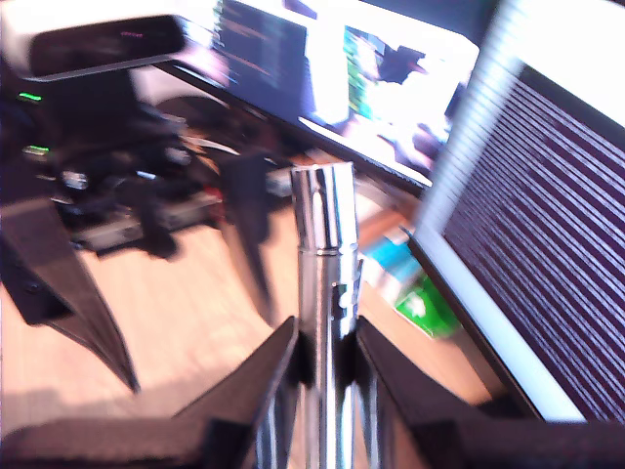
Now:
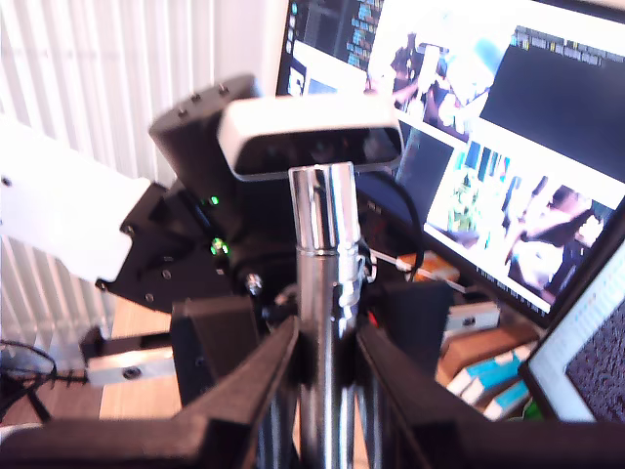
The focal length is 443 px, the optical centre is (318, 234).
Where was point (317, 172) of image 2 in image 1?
moved
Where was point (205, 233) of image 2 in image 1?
moved
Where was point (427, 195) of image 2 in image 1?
[306, 92]
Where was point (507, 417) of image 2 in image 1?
[407, 292]
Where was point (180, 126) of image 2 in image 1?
moved
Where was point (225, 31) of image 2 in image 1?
out of view
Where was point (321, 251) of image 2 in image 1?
moved
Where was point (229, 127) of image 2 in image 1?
moved
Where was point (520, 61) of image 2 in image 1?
out of view
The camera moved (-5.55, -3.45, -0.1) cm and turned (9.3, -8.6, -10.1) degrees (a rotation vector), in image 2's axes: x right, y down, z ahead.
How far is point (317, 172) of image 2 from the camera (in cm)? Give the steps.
Match in image 1: it moved, so can't triangulate
Depth ≈ 10.8 cm
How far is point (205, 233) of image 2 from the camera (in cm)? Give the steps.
Match in image 1: it moved, so can't triangulate
Depth ≈ 24.4 cm
